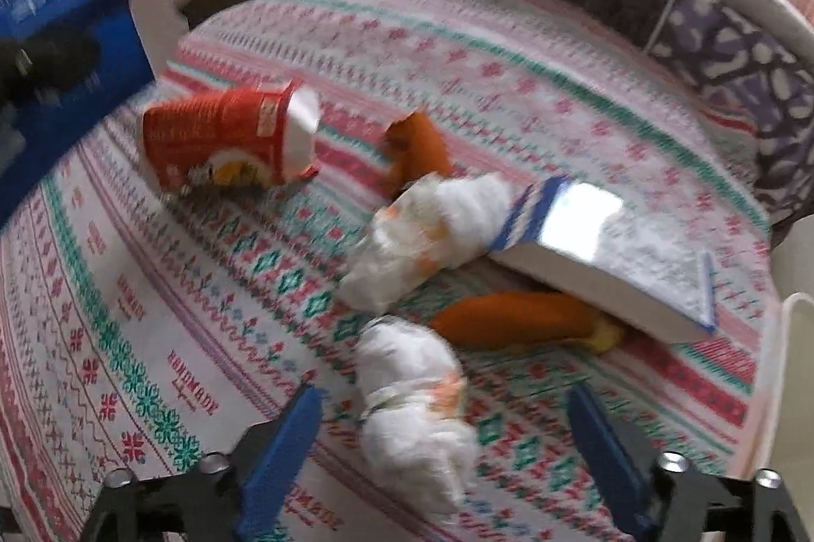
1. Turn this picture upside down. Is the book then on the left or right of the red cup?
left
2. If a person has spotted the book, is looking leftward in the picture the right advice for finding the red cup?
yes
